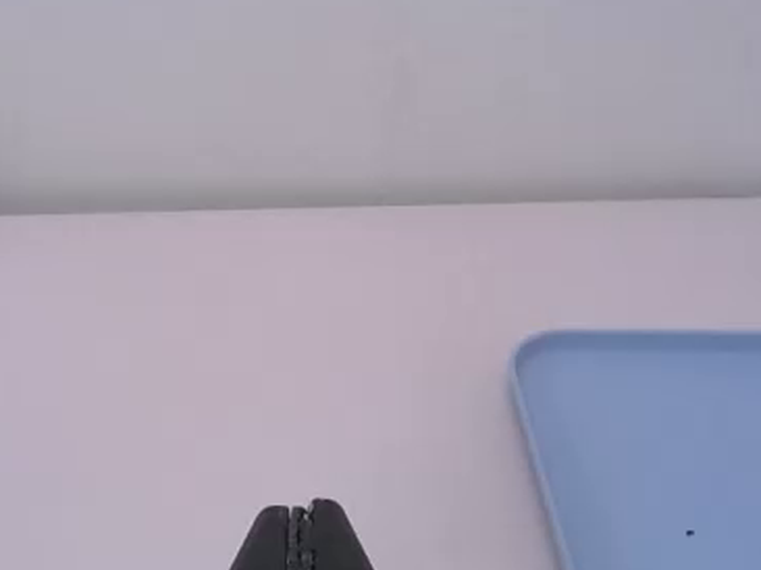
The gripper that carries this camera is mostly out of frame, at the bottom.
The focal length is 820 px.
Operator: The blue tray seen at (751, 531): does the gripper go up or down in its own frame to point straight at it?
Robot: down
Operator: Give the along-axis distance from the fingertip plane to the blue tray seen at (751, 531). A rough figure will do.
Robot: 173 mm
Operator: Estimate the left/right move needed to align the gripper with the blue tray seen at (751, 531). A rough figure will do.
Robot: right: 181 mm
